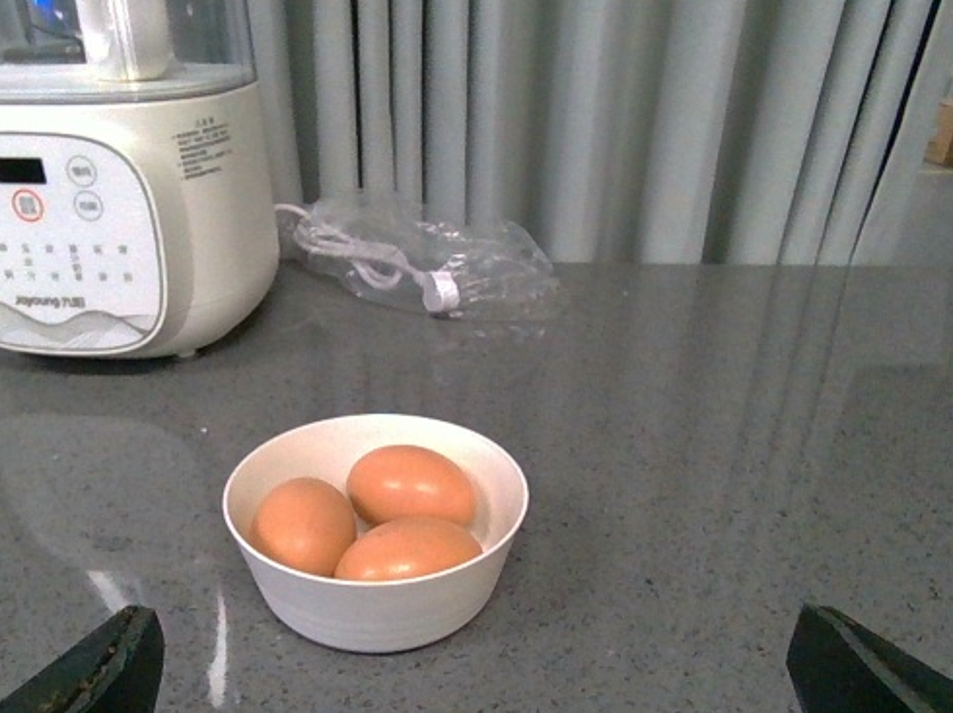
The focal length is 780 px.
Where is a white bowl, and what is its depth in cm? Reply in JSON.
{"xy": [343, 614], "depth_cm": 26.9}
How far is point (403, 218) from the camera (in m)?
0.644
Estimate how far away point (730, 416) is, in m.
0.459
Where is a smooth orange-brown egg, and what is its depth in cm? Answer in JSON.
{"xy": [393, 482], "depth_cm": 32.7}
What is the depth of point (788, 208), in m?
0.697
